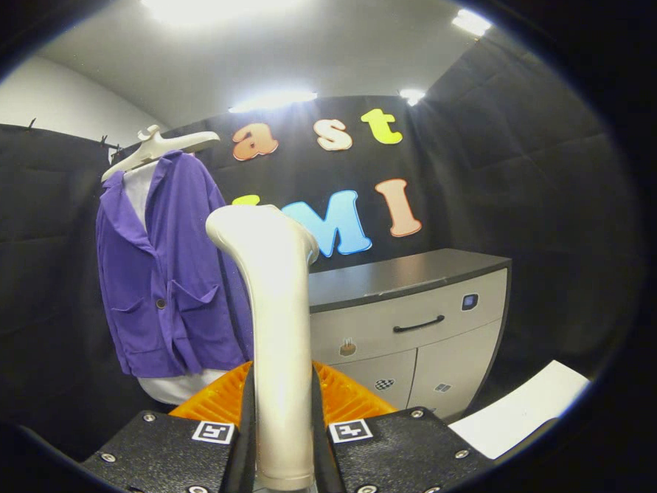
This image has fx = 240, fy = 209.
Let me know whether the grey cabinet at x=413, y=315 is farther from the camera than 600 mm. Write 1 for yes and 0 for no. 0
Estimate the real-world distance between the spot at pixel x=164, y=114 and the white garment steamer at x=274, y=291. around 3184 mm
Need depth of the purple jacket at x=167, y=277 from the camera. around 401 mm
